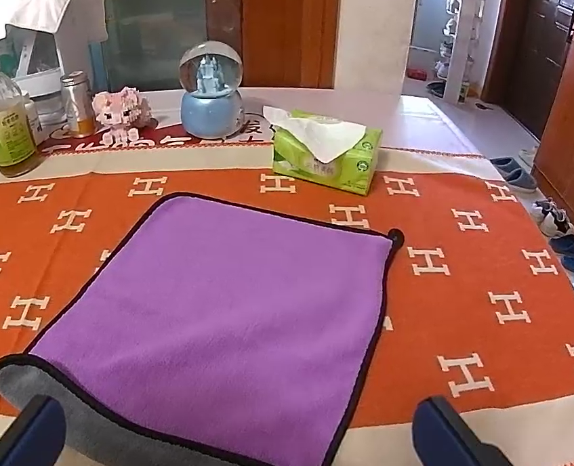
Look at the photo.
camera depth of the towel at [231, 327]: 367 mm
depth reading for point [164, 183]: 546 mm
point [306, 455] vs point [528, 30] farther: point [528, 30]
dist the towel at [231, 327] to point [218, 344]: 22 mm
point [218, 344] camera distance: 353 mm
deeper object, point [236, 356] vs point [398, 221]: point [398, 221]
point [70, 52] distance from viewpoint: 639 mm
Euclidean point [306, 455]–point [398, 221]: 319 mm
